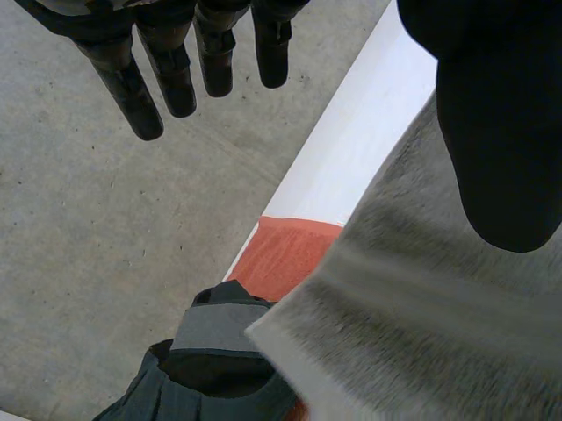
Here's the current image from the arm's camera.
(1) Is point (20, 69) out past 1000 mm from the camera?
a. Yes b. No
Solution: b. No
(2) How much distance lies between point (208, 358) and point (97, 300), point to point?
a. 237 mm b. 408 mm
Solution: b. 408 mm
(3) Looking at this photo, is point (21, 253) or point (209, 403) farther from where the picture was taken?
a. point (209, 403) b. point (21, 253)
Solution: b. point (21, 253)
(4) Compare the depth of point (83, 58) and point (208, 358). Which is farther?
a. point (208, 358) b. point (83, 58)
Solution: b. point (83, 58)
